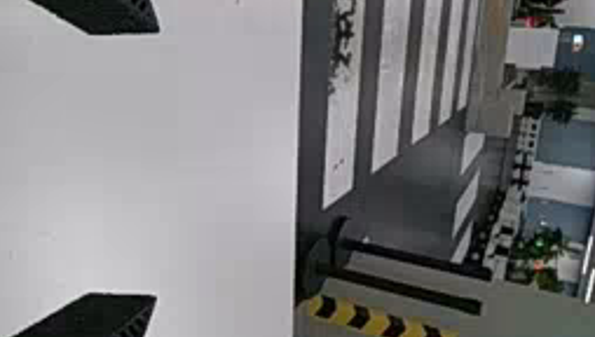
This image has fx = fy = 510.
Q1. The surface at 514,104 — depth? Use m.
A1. approximately 7.91 m

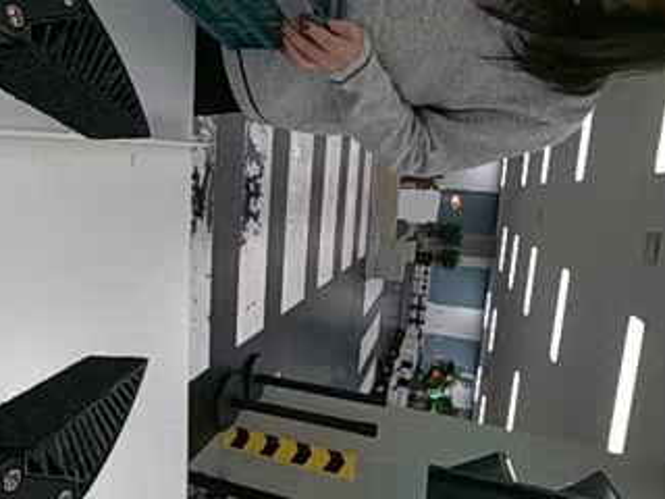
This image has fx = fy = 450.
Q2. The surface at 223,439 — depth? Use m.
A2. approximately 2.61 m

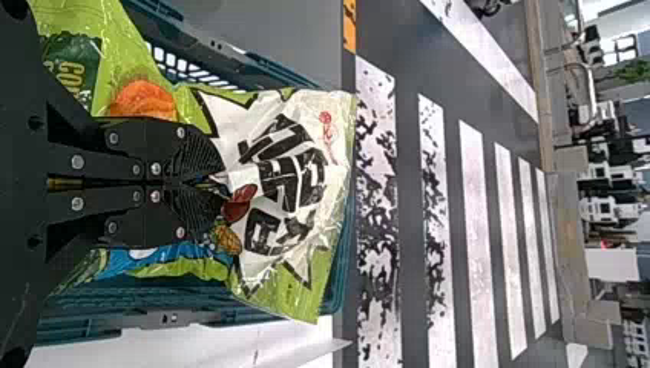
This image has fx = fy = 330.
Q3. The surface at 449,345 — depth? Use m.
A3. approximately 2.37 m

